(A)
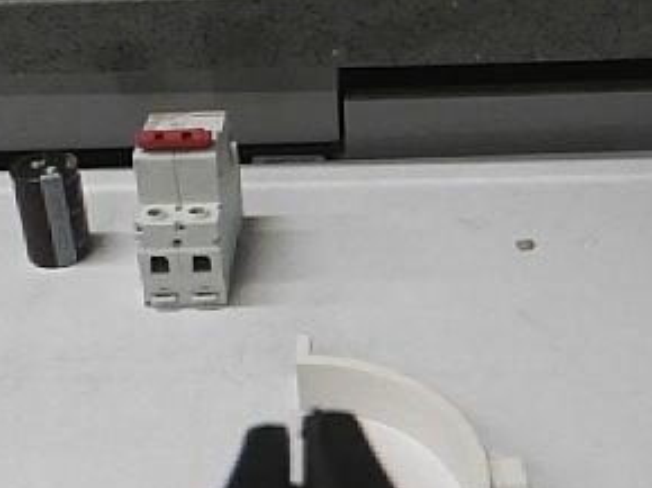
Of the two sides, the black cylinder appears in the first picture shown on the left.
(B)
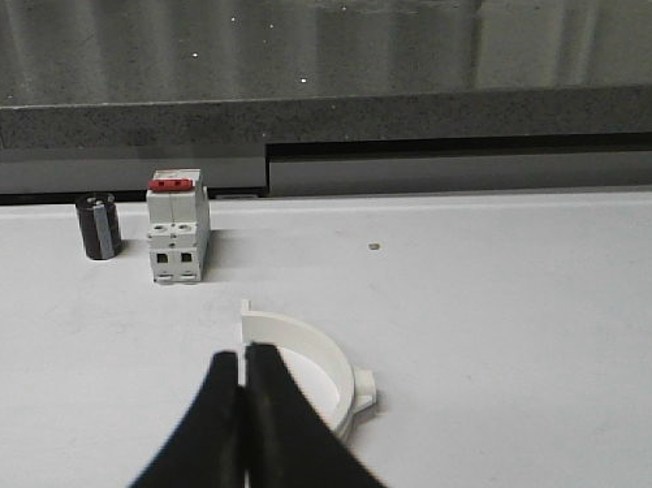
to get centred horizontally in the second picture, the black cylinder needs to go right.
